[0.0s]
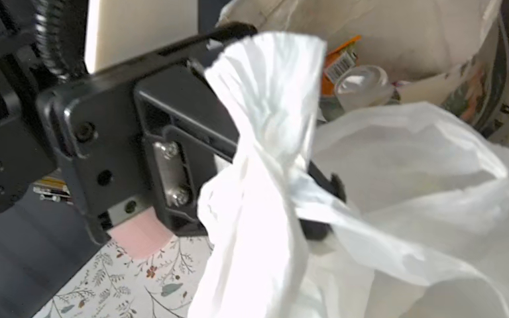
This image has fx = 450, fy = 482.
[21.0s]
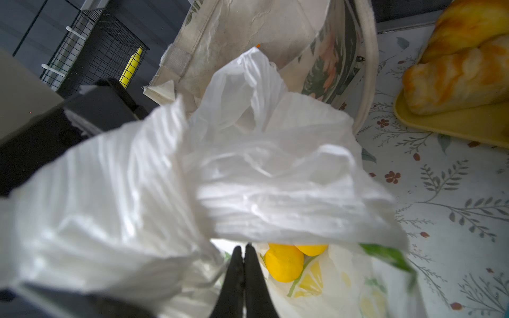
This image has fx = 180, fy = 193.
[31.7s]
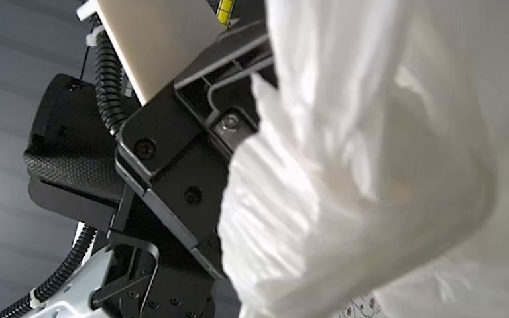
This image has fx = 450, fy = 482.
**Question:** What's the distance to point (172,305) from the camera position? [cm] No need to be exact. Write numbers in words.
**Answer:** Twenty-six centimetres

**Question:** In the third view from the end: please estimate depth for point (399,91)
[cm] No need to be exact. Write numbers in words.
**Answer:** Thirty centimetres

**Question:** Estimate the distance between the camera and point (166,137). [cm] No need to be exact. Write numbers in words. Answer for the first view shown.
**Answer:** Sixteen centimetres

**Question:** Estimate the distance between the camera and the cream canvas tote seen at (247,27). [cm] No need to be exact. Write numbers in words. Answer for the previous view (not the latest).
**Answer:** Thirty-two centimetres

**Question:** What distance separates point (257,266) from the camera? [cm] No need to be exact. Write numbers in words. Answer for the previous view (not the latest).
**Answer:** Seven centimetres

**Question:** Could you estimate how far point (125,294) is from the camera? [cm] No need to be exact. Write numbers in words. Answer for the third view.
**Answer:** Twenty-six centimetres

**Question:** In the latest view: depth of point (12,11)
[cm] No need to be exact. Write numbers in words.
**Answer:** Sixty-one centimetres

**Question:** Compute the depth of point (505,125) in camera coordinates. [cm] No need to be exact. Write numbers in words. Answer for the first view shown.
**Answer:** Forty centimetres

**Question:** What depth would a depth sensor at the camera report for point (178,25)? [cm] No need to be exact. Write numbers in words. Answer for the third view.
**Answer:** Eighteen centimetres

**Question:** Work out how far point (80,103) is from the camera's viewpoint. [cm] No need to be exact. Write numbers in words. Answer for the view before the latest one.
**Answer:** Seven centimetres

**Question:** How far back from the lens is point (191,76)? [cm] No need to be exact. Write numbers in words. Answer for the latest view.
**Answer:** Fifteen centimetres

